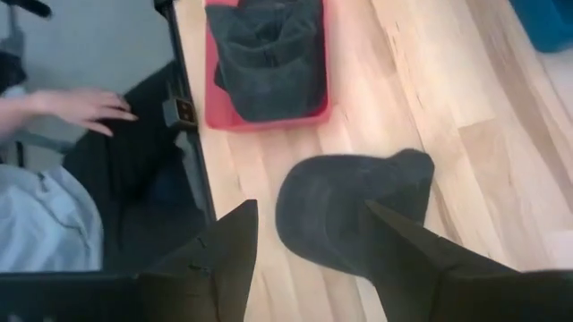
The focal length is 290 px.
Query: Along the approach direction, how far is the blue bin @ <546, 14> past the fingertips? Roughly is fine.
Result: 26 cm
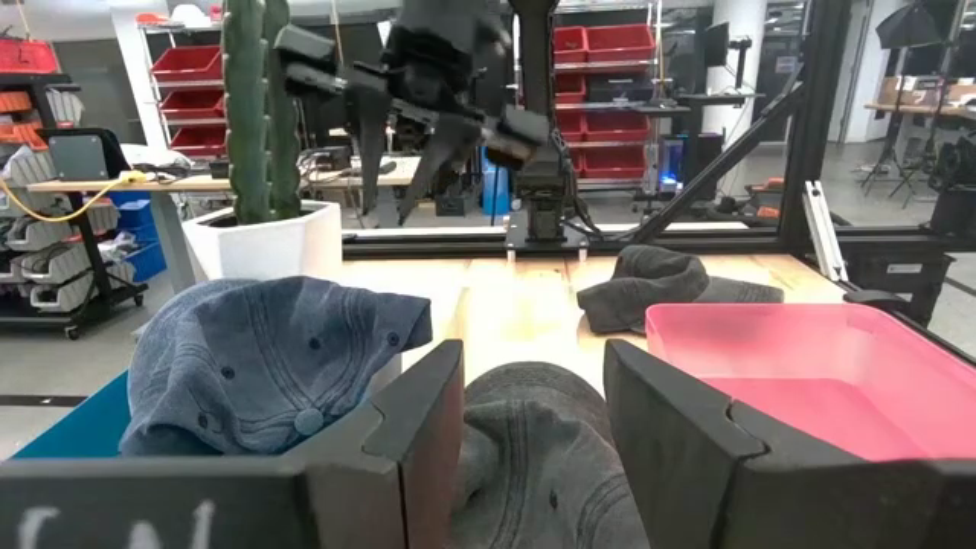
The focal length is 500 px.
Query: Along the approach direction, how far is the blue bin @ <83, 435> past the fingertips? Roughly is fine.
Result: 16 cm
